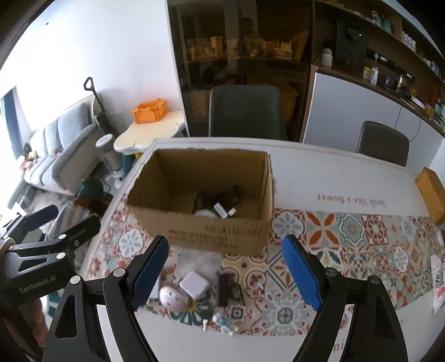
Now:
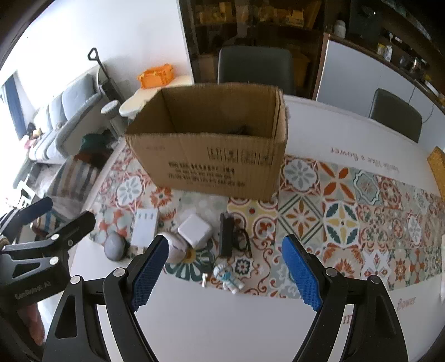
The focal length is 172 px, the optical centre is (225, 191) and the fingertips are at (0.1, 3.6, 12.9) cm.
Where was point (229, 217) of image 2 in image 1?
[224, 274]
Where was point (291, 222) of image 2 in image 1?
[279, 273]
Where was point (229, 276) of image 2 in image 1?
[226, 322]
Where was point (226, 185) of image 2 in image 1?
[220, 246]
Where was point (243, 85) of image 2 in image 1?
[233, 151]
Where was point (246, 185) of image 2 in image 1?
[238, 247]
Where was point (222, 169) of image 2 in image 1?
[216, 237]
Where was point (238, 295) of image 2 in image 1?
[234, 336]
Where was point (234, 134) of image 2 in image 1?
[226, 201]
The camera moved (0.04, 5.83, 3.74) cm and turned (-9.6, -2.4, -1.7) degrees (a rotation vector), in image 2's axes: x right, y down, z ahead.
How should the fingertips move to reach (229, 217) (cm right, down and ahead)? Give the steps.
In image 1: (224, 274)
Lens distortion: too large to triangulate
Estimated depth ≈ 26.9 cm
Right of the camera = (x - centre x) · depth / focal length = (229 - 225) · 26.9 / 172 = 0.6 cm
Down from the camera = (y - centre y) · depth / focal length = (217 - 191) · 26.9 / 172 = 4.1 cm
From the fingertips = (right, down, depth) - fingertips = (0.6, 4.1, 26.9) - (0.1, 3.6, 12.9) = (0.5, 0.5, 14.0) cm
Would the fingertips close on that exact spot? no
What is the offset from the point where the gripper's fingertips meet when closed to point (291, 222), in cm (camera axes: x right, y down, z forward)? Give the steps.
In image 1: (279, 273)
Lens distortion: too large to triangulate
Estimated depth ≈ 28.2 cm
Right of the camera ≈ 11.5 cm
Down from the camera ≈ 5.3 cm
From the fingertips = (right, down, depth) - fingertips = (11.5, 5.3, 28.2) - (0.1, 3.6, 12.9) = (11.4, 1.7, 15.3) cm
Would the fingertips close on that exact spot? no
